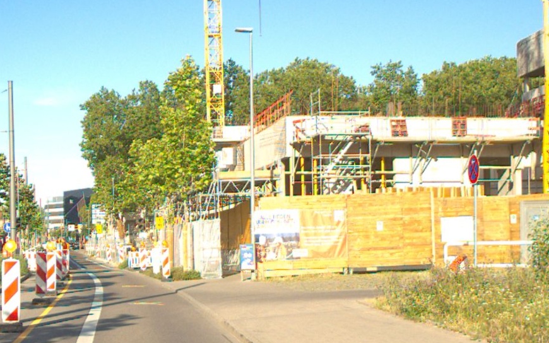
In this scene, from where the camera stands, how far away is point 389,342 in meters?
14.2

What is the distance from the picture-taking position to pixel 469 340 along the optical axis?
46.3 feet

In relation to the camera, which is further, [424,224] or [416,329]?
[424,224]

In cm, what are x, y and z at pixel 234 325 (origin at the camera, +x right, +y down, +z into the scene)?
(-70, 257, 1775)

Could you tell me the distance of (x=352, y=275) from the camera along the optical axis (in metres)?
34.9

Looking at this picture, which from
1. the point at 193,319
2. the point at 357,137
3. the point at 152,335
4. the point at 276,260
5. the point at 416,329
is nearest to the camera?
the point at 416,329

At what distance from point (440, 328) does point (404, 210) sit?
843 inches

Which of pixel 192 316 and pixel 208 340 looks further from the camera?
pixel 192 316

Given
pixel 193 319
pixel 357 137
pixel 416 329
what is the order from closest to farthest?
pixel 416 329 → pixel 193 319 → pixel 357 137

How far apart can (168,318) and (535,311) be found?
8.90m

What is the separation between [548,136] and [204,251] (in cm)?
2525

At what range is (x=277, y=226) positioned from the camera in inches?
1439

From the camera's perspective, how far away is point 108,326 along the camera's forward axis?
61.6 feet

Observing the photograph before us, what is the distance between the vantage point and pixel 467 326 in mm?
15236

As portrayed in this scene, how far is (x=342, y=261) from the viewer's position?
120 feet

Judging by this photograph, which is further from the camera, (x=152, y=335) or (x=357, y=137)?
(x=357, y=137)

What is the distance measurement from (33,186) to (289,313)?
50358 mm

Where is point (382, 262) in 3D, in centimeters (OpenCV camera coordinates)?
(384, 310, 3683)

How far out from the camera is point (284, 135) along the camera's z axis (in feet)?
178

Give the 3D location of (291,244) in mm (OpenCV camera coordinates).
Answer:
(598, 2481, 36451)

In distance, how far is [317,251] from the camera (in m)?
36.5

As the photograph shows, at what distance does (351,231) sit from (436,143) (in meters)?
19.1

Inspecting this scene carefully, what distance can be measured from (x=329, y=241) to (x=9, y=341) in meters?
21.7
